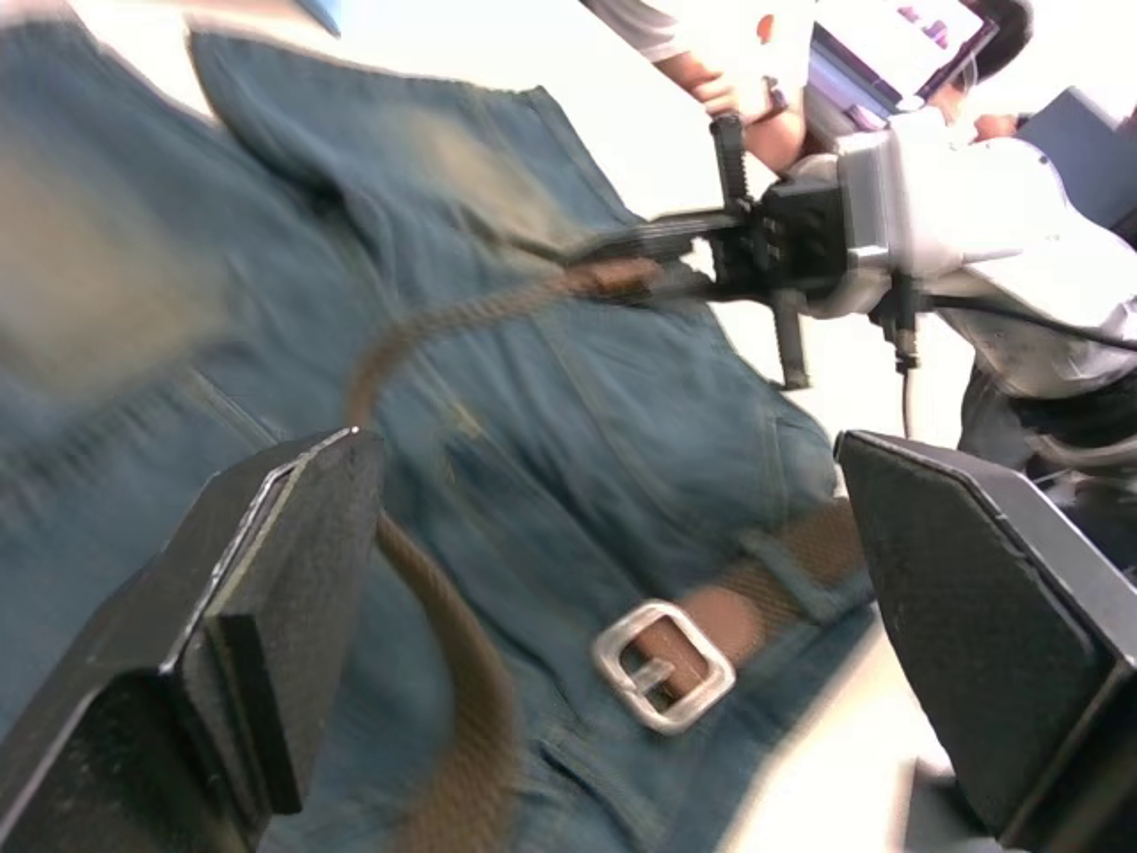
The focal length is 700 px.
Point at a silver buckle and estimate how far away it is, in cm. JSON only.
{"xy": [633, 685], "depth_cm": 27.8}
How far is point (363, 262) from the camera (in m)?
0.371
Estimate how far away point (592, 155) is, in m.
0.600
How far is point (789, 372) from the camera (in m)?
0.325
